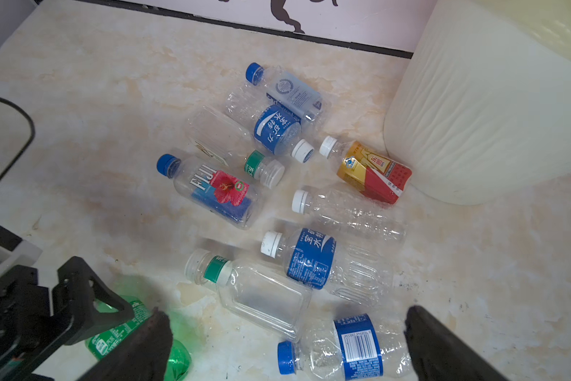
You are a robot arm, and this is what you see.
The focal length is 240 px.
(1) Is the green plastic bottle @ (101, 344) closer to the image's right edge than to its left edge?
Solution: No
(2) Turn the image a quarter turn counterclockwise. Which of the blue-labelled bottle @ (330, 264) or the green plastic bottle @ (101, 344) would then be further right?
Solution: The green plastic bottle
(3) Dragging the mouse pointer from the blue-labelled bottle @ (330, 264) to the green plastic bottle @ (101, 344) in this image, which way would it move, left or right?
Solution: Left
